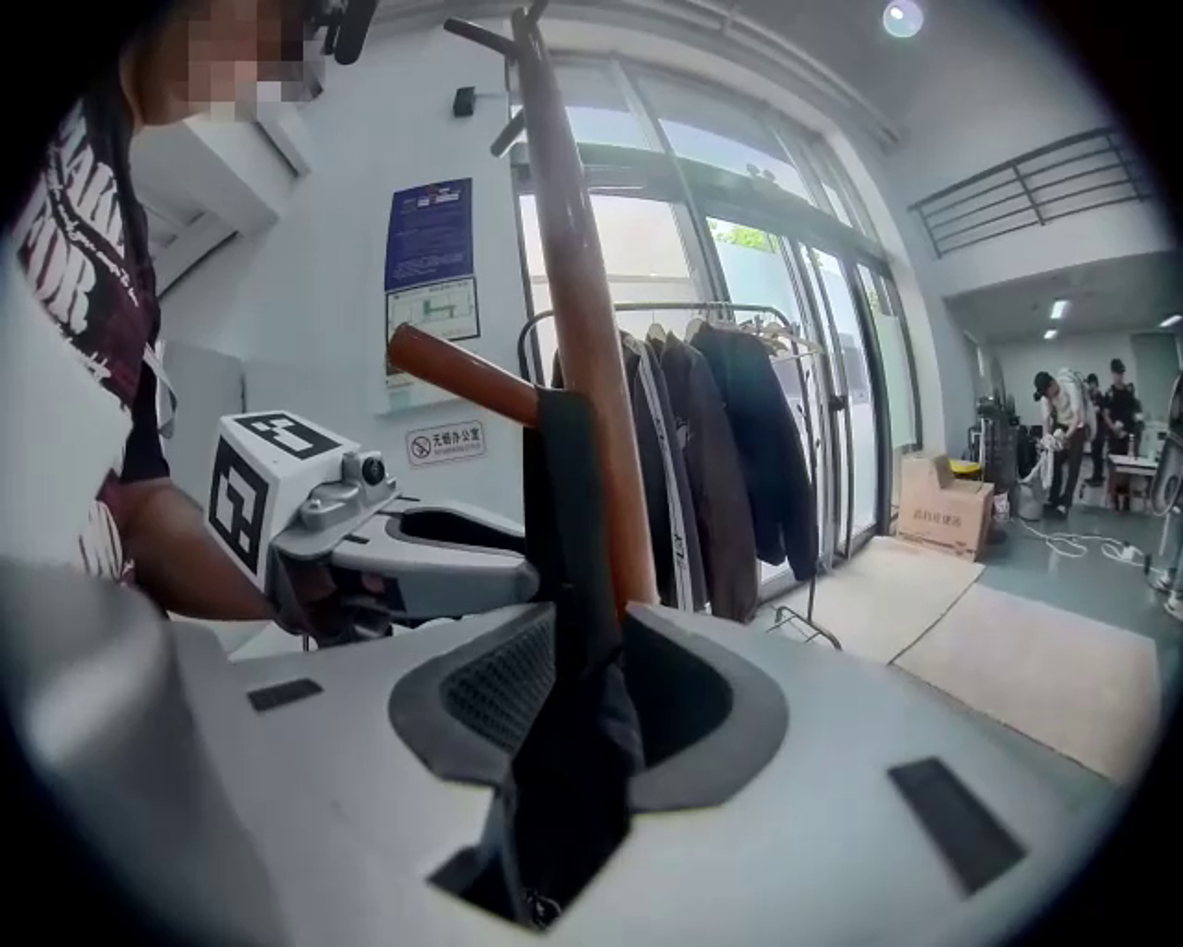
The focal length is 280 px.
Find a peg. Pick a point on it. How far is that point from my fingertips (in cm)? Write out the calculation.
Where the fingertips would meet: pixel (574, 601), depth ~ 10.7 cm
Peg: pixel (463, 376), depth ~ 9.8 cm
Forward = object depth - fingertip depth = 9.8 - 10.7 = -0.9 cm
Right of the fingertips ~ -4.2 cm
Down from the fingertips ~ -8.9 cm
Distance = sqrt(forward**2 + right**2 + down**2) = sqrt((-0.9)**2 + (-4.2)**2 + (-8.9)**2) = 9.9 cm
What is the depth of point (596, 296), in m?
0.130
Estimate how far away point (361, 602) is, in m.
0.110
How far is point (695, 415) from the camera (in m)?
0.632
